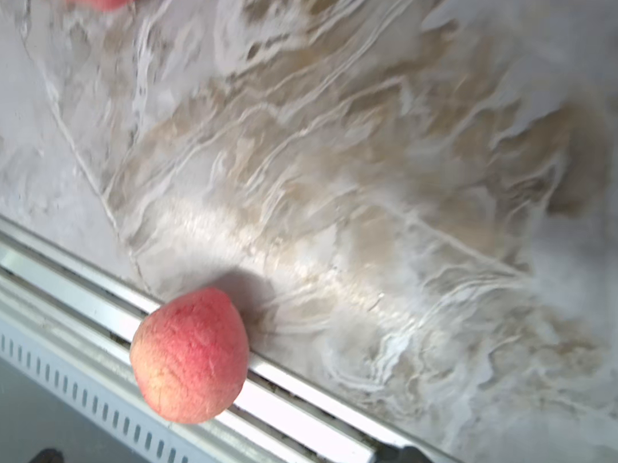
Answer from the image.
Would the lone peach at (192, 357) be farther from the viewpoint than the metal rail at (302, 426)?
No.
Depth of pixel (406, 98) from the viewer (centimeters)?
It's roughly 20 centimeters from the lens.
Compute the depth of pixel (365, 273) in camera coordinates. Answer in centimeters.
The camera is 22 centimeters from pixel (365, 273).
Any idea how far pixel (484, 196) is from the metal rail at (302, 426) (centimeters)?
It's about 16 centimeters.
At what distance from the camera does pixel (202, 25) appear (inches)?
That's 8 inches.
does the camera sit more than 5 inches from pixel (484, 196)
Yes.
